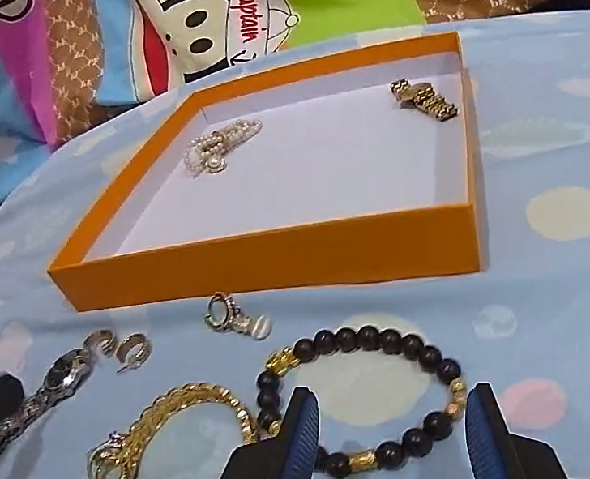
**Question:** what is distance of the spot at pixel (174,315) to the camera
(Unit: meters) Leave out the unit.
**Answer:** 0.225

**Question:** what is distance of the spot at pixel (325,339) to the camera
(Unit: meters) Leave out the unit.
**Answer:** 0.176

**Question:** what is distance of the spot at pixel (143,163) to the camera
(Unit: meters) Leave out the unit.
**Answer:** 0.325

